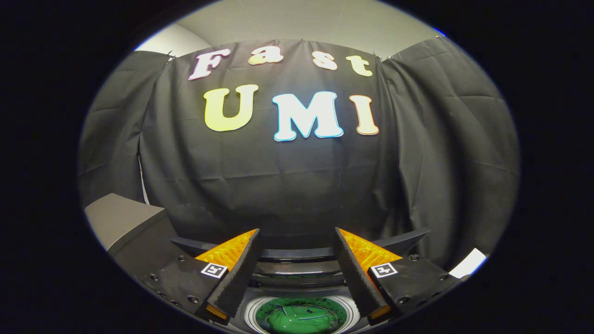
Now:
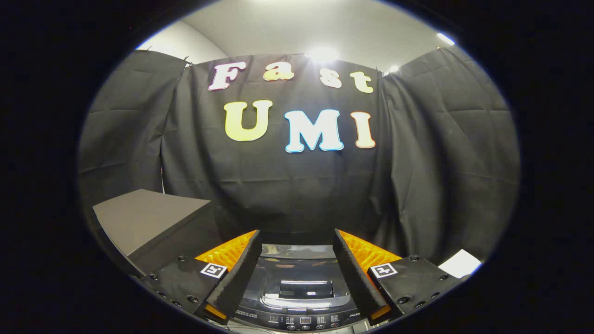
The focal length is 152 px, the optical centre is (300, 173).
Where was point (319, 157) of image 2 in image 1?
[314, 146]
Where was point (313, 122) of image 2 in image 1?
[305, 106]
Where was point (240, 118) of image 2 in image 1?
[221, 106]
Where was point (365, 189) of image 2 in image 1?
[369, 182]
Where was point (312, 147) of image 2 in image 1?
[305, 134]
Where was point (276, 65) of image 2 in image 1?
[264, 49]
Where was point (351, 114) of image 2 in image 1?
[350, 97]
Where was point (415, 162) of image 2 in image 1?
[425, 151]
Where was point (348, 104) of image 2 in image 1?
[345, 86]
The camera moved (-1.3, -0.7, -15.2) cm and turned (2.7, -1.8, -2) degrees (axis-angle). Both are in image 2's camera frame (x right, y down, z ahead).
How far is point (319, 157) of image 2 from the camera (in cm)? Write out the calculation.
In image 1: (314, 146)
Lens distortion: small
Corrected for the turn = (314, 146) rotated by (-2.7, 1.8, 2) degrees = (320, 154)
Disparity in y = 154 - 157 = -3 px, too small to triangulate
Estimated depth ~ 93.3 cm
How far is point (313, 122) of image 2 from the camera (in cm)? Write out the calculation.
In image 1: (305, 106)
Lens distortion: too large to triangulate
Estimated depth ~ 92.3 cm
